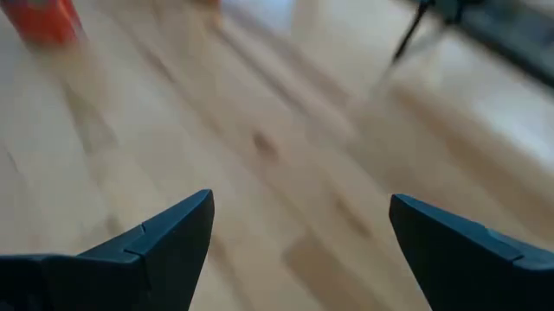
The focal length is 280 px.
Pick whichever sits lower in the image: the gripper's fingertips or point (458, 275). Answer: In the image, point (458, 275) appears lower than the gripper's fingertips.
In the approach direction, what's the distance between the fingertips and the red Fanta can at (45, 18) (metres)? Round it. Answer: About 0.25 m, forward only.
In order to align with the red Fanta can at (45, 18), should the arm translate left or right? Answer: Left, I think.
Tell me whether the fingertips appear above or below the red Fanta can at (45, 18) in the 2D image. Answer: The fingertips appear below the red Fanta can at (45, 18) in the 2D image.
